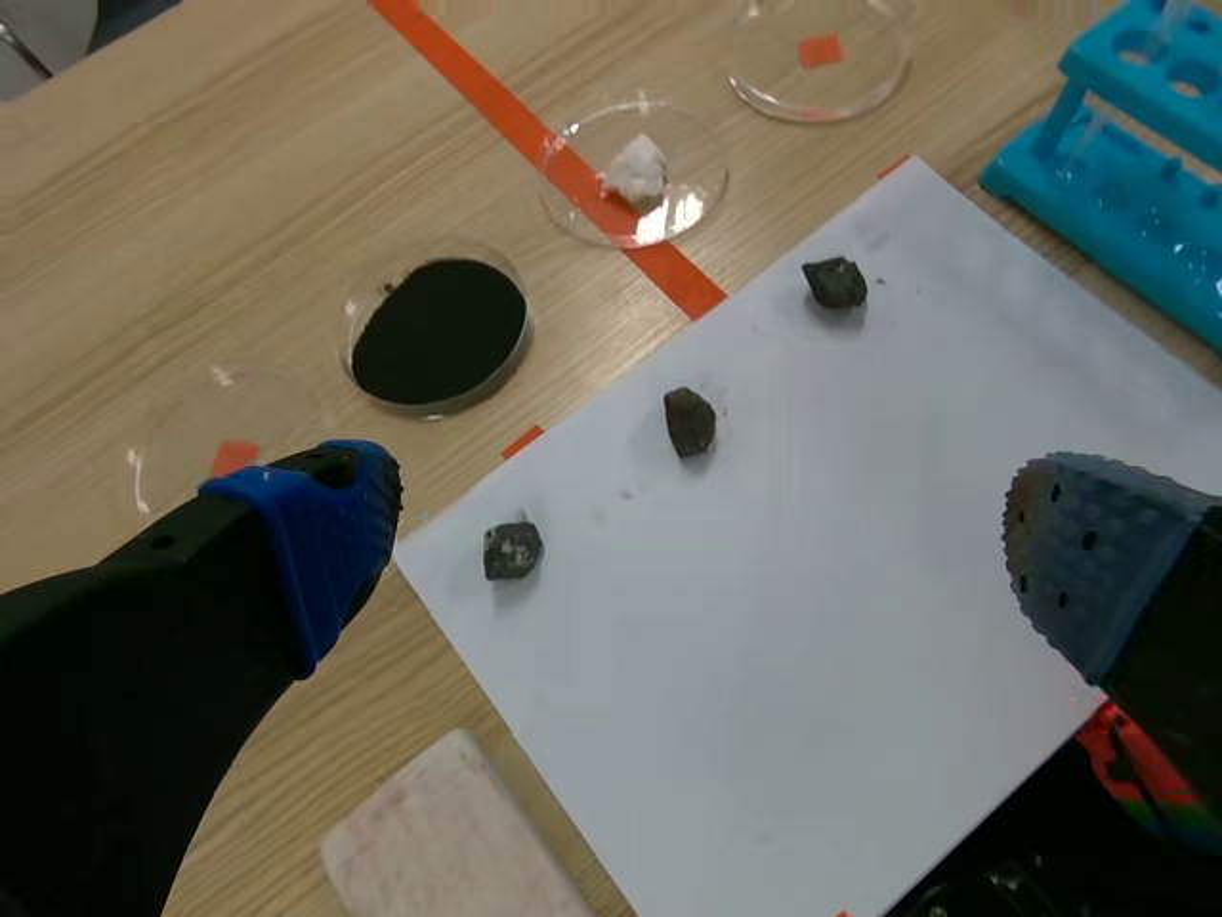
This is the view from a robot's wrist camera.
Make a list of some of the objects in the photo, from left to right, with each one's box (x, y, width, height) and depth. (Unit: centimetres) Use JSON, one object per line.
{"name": "petri dish", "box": [128, 365, 195, 155], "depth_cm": 33.7}
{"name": "petri dish", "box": [338, 239, 195, 179], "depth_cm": 34.0}
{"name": "black powder", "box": [351, 258, 176, 147], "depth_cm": 34.0}
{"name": "white paper sheet", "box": [395, 160, 827, 757], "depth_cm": 28.1}
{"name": "dark rock", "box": [483, 522, 61, 59], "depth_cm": 27.8}
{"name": "petri dish", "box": [540, 94, 189, 154], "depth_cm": 36.5}
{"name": "white rock", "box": [601, 134, 65, 72], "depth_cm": 35.0}
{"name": "dark rock", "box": [664, 388, 52, 70], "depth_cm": 29.5}
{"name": "petri dish", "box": [729, 0, 186, 124], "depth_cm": 38.1}
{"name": "dark rock", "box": [802, 258, 65, 51], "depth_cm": 31.2}
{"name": "blue test tube rack", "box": [981, 0, 241, 352], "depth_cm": 31.2}

